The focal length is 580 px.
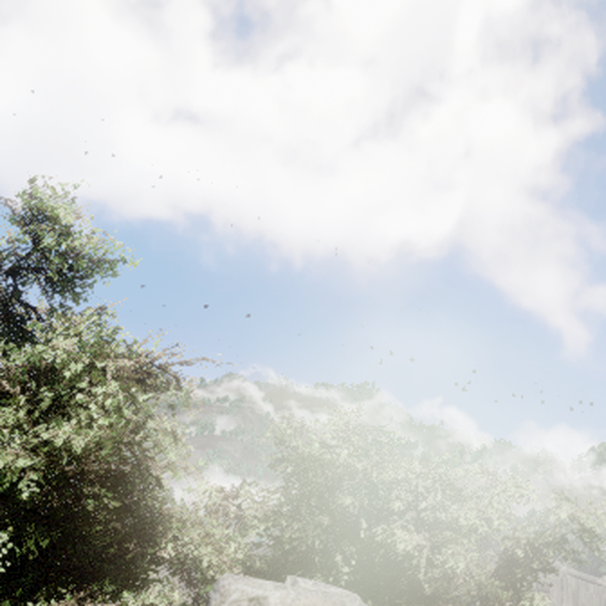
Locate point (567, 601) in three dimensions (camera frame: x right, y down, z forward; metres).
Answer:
(13.93, 15.73, 28.39)

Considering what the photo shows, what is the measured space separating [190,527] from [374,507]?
4920 millimetres

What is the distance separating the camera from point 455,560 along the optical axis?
361 inches

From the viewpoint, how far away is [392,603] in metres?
11.1

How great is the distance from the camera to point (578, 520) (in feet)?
37.3

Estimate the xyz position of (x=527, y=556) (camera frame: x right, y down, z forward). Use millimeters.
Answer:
(4631, 5213, 11203)

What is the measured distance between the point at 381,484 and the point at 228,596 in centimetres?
802

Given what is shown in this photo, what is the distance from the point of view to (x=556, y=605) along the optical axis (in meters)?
28.4

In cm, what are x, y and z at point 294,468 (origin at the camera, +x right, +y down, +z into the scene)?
(-7, 374, 1313)

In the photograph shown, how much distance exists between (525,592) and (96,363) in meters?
11.7

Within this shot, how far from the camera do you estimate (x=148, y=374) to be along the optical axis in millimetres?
6400

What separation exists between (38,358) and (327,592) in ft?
13.0

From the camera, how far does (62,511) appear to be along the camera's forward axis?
251 inches

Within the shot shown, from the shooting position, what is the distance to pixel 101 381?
234 inches

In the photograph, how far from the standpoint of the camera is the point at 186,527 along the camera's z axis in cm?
679

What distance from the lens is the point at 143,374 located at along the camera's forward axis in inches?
256
